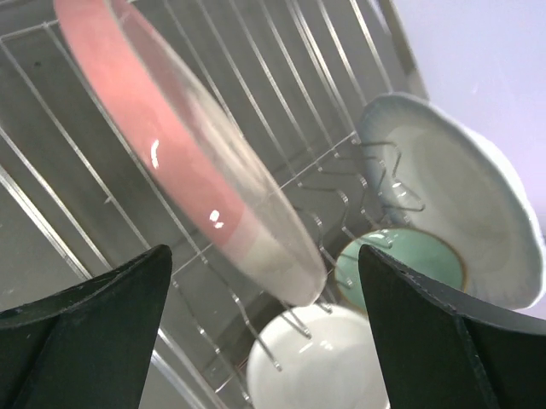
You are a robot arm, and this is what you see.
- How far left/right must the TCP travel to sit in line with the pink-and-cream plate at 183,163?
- left by 2.4 cm
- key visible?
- nope
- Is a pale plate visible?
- yep
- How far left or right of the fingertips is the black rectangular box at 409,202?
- not in the image
